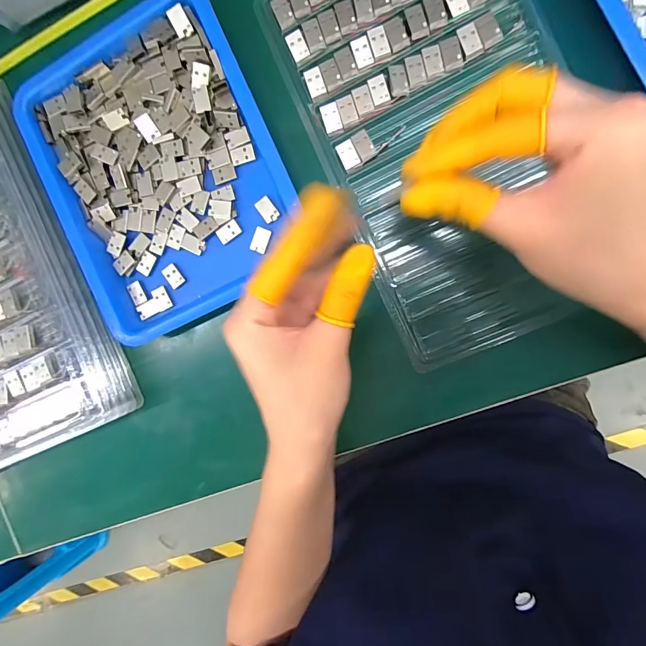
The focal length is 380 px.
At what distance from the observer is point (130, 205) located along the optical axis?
293 millimetres

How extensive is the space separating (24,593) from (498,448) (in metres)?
1.354

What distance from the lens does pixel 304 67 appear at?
0.867ft

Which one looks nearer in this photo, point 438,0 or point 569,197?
point 569,197

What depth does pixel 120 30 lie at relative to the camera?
27.0 cm

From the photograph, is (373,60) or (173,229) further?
(173,229)

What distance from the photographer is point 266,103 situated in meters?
0.284

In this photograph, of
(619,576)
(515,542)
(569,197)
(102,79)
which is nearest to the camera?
(569,197)

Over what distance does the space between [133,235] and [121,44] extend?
13.6cm

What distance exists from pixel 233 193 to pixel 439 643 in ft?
0.985

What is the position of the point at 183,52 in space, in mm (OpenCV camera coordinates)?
(-100, -194, 267)

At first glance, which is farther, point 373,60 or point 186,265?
point 186,265

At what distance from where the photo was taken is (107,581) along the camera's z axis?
1315mm

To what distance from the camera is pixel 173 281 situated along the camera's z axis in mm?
297

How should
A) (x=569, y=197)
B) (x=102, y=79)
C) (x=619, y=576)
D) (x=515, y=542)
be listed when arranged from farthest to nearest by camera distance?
(x=102, y=79), (x=515, y=542), (x=619, y=576), (x=569, y=197)

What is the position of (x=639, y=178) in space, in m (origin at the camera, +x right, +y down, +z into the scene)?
(0.120, -0.055, 0.144)

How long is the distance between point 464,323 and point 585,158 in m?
0.145

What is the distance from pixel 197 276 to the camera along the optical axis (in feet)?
0.972

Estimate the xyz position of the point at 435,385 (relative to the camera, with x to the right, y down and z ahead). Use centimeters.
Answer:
(8.2, 4.5, 27.9)

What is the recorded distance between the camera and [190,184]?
0.283 meters

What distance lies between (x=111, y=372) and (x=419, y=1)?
346 mm

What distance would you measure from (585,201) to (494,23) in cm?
17.1

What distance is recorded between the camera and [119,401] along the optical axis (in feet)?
0.980
